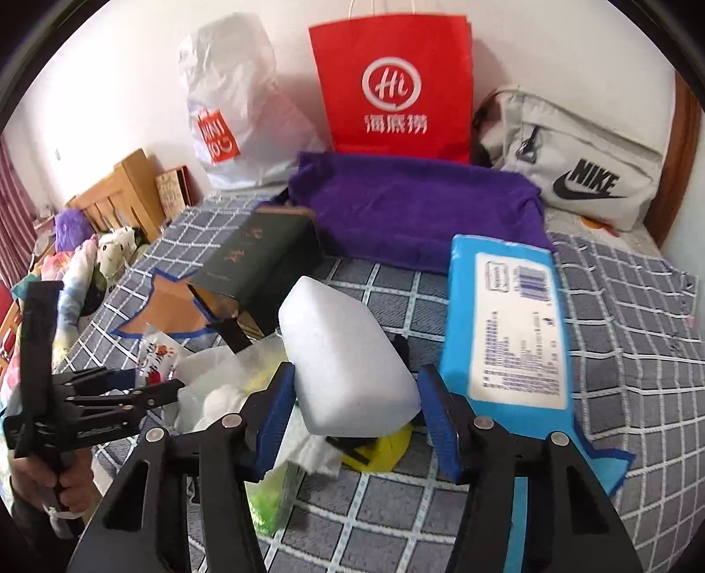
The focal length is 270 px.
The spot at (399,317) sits 23.4 cm from the camera.
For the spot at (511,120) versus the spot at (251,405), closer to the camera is the spot at (251,405).
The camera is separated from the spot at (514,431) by 11.2 cm.
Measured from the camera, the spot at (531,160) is 29.6 cm away.
